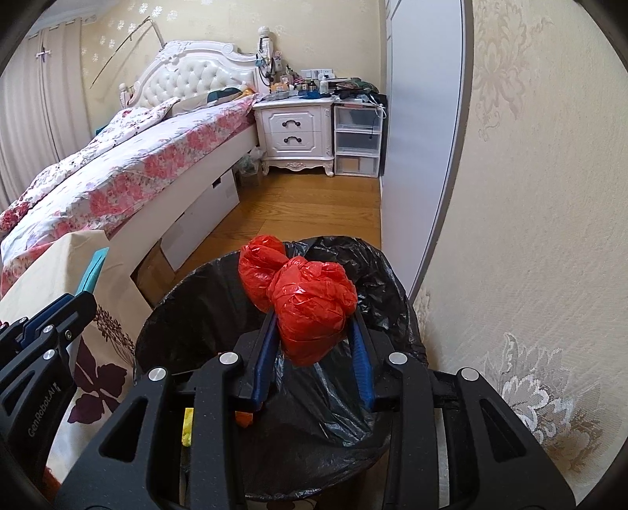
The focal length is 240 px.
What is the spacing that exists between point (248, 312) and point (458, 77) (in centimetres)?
37.3

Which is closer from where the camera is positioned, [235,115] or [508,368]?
[508,368]

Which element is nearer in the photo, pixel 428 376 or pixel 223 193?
pixel 428 376

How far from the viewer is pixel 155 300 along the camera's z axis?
0.860 metres

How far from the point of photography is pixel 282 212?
4.362 ft

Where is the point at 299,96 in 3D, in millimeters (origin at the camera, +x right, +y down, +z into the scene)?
(-110, -1059, 1388)

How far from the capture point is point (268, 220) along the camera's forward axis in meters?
1.286

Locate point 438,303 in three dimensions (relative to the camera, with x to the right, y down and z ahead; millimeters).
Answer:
(145, 59, 255)

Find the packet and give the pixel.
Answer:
(94, 271)

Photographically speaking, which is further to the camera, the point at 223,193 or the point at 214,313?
the point at 223,193

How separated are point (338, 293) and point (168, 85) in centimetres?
253.5

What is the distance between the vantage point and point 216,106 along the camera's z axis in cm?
125.8

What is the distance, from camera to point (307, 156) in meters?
1.565

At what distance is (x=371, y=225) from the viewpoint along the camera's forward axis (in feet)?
3.984

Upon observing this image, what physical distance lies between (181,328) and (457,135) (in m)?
0.381

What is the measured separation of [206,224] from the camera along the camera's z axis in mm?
1184

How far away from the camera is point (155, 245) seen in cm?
83.9

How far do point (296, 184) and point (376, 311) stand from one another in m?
1.444

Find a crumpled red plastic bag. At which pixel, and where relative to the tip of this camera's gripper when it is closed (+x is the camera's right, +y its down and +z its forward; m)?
[310, 302], offset (-0.003, -0.017, -0.035)
